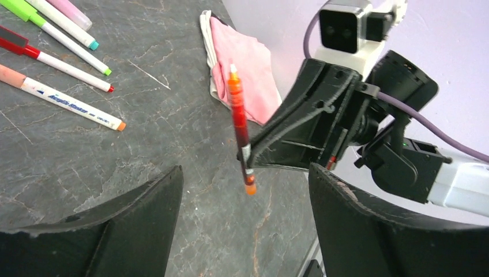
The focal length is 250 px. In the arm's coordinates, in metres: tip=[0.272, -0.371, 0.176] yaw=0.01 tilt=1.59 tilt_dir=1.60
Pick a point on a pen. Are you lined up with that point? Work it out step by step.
Pen: pixel (12, 78)
Going straight down, the gripper lands at: (108, 235)
Offset right in the image ~ -0.126 m
Offset up in the image ~ 0.094 m
Image right, in the arm's axes = (cos(yaw), sin(yaw)) = (cos(0.01), sin(0.01)) = (1.000, 0.010)
Image up, in the arm's axes = (-sin(yaw), cos(yaw)) = (-0.010, 1.000)
Move = offset right * image right + offset up * image up = -0.126 * (1.000, 0.010) + 0.094 * (-0.010, 1.000) = (-0.127, 0.093) m
Goal = tip + move = (0.272, -0.371) + (-0.127, 0.093) = (0.145, -0.278) m
Length of the move = sqrt((-0.127)**2 + 0.093**2) = 0.157 m
Lined up (within 0.02 m)? 0.157 >= 0.02, so no
